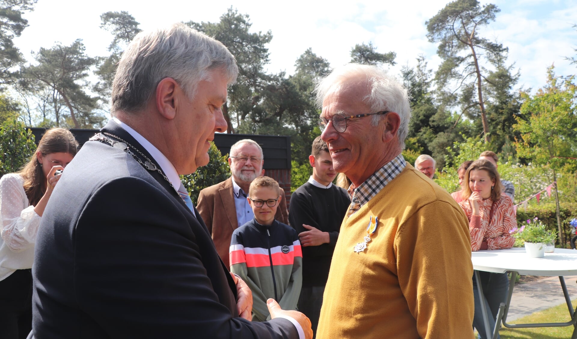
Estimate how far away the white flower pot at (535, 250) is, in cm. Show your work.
Edge pixels: (525, 249), (544, 249)
Actual span ≈ 19.0 cm
Span in pixels = 544 − 525 = 19 px
Focal length ≈ 400 px
Distance from the camera = focal length × actual span ÷ span in pixels = 400 × 19.0 ÷ 19 = 400.0 cm
